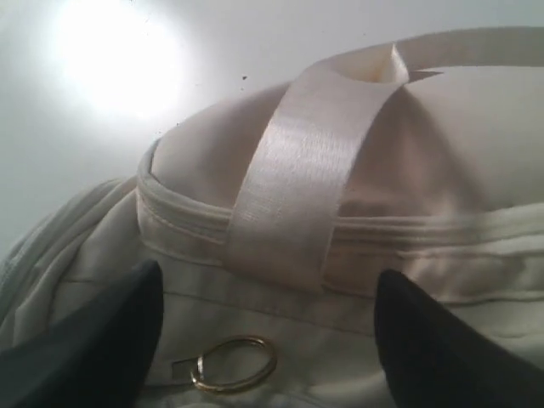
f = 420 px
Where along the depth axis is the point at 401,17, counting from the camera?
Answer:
29.0 cm
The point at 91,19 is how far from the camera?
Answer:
57.1 cm
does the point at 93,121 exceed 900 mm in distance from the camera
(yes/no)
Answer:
no
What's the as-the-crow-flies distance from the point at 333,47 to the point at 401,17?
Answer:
5.2 cm
